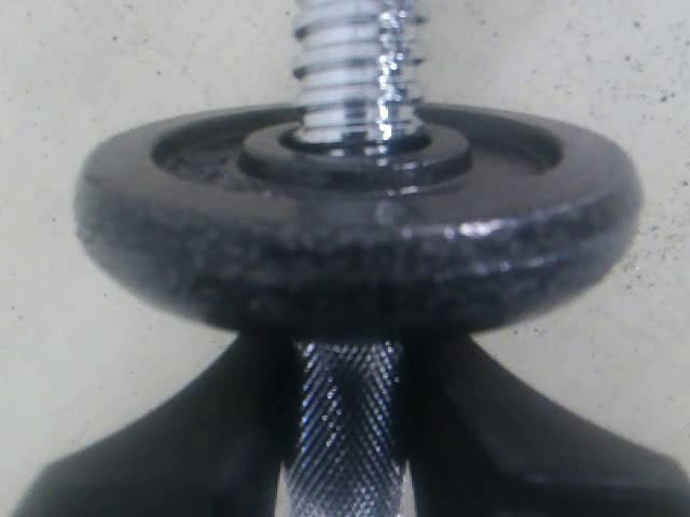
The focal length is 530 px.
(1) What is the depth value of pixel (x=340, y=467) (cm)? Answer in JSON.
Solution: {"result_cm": 9.7}
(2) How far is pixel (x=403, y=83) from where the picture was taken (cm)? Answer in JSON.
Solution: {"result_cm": 9.5}
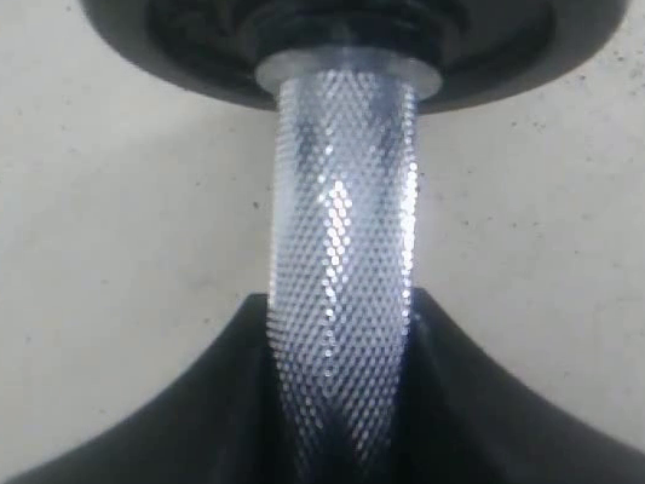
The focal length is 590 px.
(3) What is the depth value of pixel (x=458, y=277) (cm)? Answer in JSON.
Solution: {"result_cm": 15.1}
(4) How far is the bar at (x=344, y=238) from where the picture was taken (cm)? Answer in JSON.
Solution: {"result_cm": 9.4}
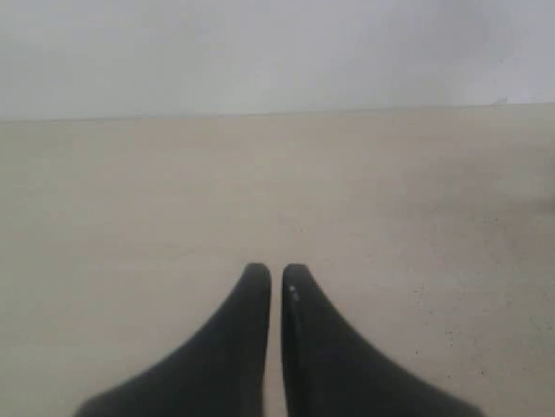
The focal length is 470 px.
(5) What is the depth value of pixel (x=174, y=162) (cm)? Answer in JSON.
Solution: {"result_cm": 54.5}
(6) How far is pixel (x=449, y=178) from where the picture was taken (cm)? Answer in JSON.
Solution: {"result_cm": 49.9}
